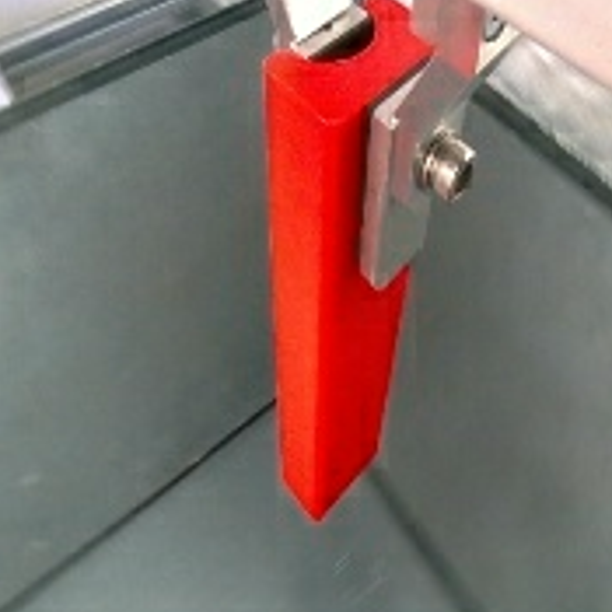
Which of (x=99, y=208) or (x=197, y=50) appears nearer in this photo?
(x=99, y=208)

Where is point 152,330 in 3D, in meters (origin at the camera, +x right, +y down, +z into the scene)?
(-0.109, 0.013, 0.392)

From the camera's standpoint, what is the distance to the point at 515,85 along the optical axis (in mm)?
448

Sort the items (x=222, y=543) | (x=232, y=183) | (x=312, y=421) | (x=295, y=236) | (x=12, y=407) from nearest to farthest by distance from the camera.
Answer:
(x=295, y=236), (x=312, y=421), (x=12, y=407), (x=222, y=543), (x=232, y=183)

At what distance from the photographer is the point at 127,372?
386 mm

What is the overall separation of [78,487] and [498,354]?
11.50 inches

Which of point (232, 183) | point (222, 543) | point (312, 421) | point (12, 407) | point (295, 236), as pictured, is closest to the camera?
point (295, 236)

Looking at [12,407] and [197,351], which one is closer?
[12,407]

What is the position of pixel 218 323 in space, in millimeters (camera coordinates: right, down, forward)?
(-65, 10, 413)

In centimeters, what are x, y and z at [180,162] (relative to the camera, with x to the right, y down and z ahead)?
(-9.0, -7.7, 39.6)

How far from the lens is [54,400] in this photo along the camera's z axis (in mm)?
366

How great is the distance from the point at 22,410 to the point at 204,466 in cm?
12.8

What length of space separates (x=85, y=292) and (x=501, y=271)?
28.0cm

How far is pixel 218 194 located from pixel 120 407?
13.5 centimetres

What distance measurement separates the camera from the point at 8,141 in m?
0.353

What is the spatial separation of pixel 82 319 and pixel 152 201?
7.7cm

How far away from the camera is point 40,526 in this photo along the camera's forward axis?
0.366m

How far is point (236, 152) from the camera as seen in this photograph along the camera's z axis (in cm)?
41.3

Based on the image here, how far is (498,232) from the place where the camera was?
370 mm

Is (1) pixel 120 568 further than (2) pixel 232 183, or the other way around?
(2) pixel 232 183

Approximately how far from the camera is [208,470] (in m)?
0.414

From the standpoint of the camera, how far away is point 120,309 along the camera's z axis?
382 millimetres

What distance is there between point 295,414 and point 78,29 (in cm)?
73.6
